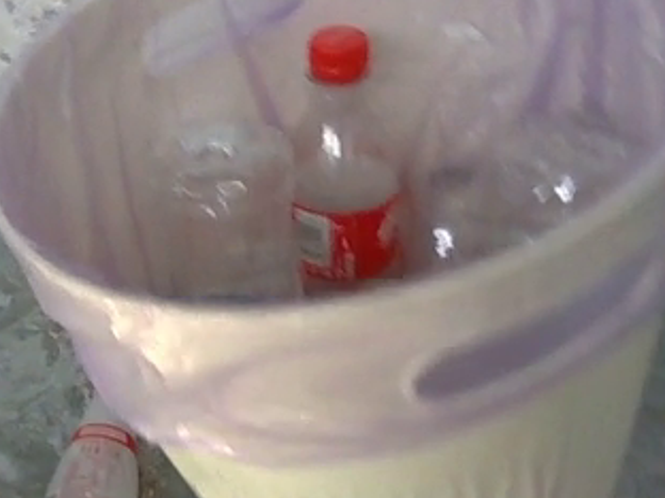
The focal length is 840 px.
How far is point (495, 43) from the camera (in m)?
0.401
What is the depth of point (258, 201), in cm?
42.5
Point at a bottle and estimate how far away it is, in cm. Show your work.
Pixel: (346, 211)
Endpoints: (297, 161), (391, 158)
Span in the image = sqrt((391 - 297)^2 + (161 - 158)^2) = 94 px
True span: about 5.0 cm
Distance from the camera = focal length * true span / span in the image = 840 * 5.0 / 94 = 44.7 cm
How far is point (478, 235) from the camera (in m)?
0.418
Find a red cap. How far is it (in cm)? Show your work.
Pixel: (337, 52)
Endpoints: (310, 55), (369, 55)
Span in the image = 369 - 310 = 59 px
True span: about 2.9 cm
Distance from the camera = focal length * true span / span in the image = 840 * 2.9 / 59 = 41.3 cm
